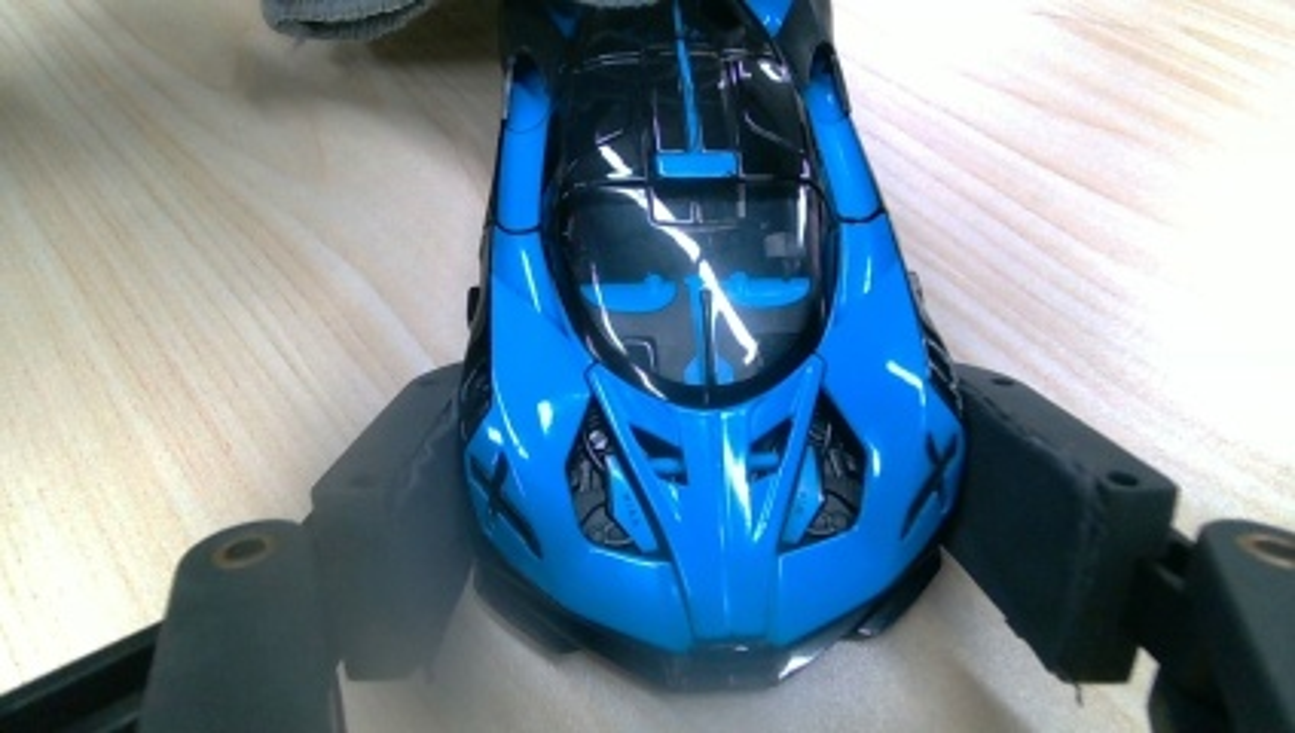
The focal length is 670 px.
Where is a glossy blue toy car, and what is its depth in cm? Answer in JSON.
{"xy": [713, 429], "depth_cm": 7.4}
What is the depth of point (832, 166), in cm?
9.2
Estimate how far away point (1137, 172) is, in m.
0.141
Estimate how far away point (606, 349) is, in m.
0.079
